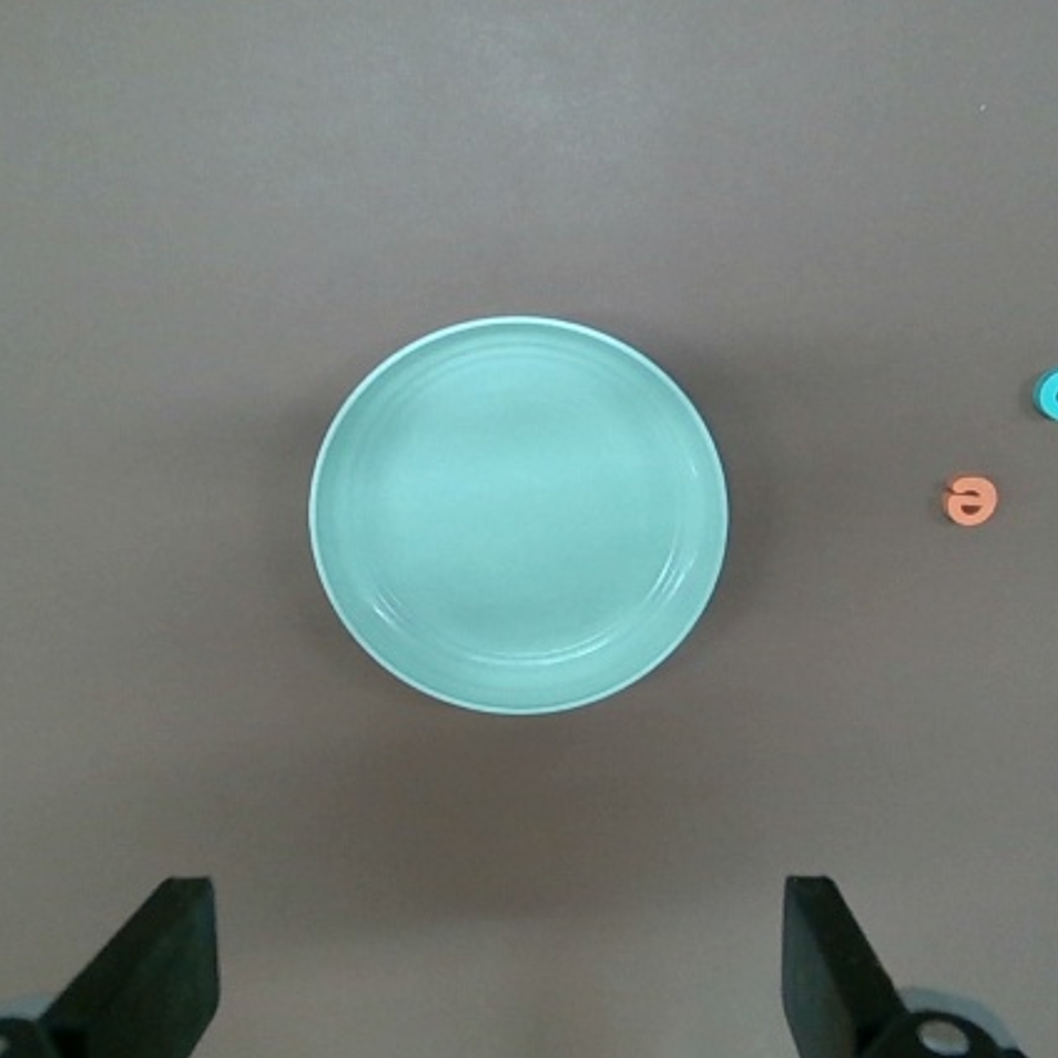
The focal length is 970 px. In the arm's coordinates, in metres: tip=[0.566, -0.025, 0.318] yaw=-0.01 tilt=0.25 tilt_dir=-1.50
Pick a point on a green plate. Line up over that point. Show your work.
Green plate: pixel (519, 486)
Going straight down, the gripper lands at: (525, 440)
Offset right in the picture ≈ -0.004 m
Offset up in the picture ≈ -0.023 m
Picture right, in the arm's axes = (cos(yaw), sin(yaw)) = (cos(-0.01), sin(-0.01)) = (1.000, -0.010)
Picture up, in the arm's axes = (-sin(yaw), cos(yaw)) = (0.010, 1.000)
Move = offset right * picture right + offset up * picture up = -0.004 * (1.000, -0.010) + (-0.023) * (0.010, 1.000) = (-0.004, -0.023) m
Goal = tip + move = (0.566, -0.025) + (-0.004, -0.023) = (0.562, -0.048) m
Length of the move = sqrt((-0.004)^2 + (-0.023)^2) = 0.023 m
Already lined up (within 0.02 m)? 0.023 >= 0.02, so no
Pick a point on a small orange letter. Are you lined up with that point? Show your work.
Small orange letter: pixel (972, 496)
Going straight down, the gripper lands at: (525, 440)
Offset right in the picture ≈ 0.222 m
Offset up in the picture ≈ -0.034 m
Picture right, in the arm's axes = (cos(yaw), sin(yaw)) = (cos(-0.01), sin(-0.01)) = (1.000, -0.010)
Picture up, in the arm's axes = (-sin(yaw), cos(yaw)) = (0.010, 1.000)
Move = offset right * picture right + offset up * picture up = 0.222 * (1.000, -0.010) + (-0.034) * (0.010, 1.000) = (0.222, -0.036) m
Goal = tip + move = (0.566, -0.025) + (0.222, -0.036) = (0.788, -0.061) m
Length of the move = sqrt(0.222^2 + (-0.036)^2) = 0.225 m
Lined up (within 0.02 m)? 0.225 >= 0.02, so no
